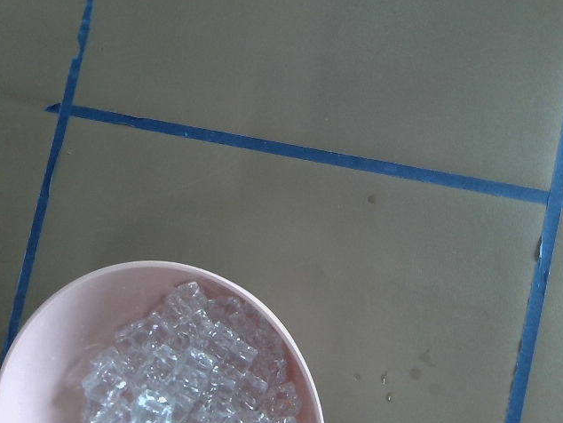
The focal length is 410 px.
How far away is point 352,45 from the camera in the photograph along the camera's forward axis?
0.33 metres

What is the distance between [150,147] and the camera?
0.35 meters

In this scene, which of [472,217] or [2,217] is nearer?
[472,217]

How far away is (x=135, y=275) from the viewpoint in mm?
259

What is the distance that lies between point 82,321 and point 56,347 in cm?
2.3

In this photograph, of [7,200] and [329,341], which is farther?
[7,200]

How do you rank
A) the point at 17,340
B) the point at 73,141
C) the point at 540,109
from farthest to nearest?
the point at 73,141, the point at 540,109, the point at 17,340

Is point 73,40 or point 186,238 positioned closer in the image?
point 186,238

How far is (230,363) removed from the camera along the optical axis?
0.28m

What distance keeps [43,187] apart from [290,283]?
0.23 metres

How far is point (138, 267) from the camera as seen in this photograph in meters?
0.24

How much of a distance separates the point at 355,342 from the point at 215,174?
17.3 cm

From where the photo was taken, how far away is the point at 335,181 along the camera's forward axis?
32.4 centimetres

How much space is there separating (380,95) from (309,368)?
220 millimetres

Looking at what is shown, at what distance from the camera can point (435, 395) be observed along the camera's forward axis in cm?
30.5

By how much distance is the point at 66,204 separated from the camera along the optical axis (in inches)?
13.98

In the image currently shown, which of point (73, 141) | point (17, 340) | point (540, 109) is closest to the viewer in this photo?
point (17, 340)

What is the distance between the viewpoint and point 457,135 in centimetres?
31.3

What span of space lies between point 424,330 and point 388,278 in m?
0.05

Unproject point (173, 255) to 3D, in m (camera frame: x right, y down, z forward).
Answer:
(-0.089, 0.036, 0.339)

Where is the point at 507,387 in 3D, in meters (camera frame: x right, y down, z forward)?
(0.165, 0.129, 0.298)

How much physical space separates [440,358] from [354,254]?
9.9 centimetres

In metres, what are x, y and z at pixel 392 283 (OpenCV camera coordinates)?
(0.085, 0.055, 0.314)
